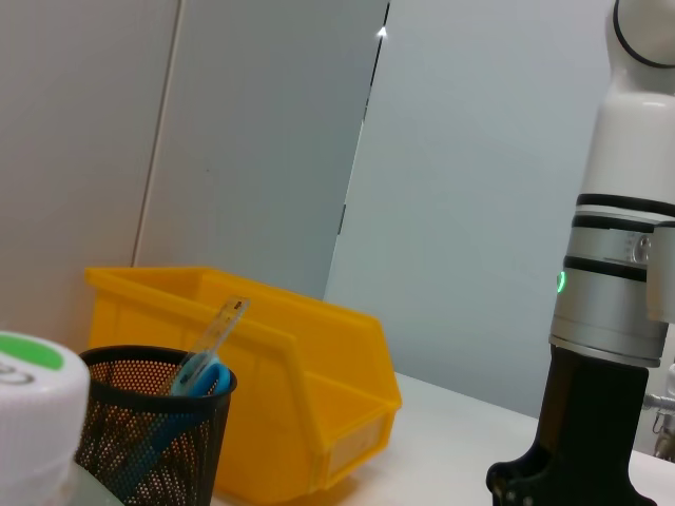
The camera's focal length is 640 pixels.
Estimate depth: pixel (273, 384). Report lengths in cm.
41 centimetres.
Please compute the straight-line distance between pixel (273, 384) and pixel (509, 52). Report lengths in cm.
63 centimetres.
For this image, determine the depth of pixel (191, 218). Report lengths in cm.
61 centimetres.
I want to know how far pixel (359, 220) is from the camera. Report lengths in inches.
36 inches.
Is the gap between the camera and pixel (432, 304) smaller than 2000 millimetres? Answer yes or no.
Yes.
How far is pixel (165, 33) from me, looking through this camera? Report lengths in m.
0.52 metres.
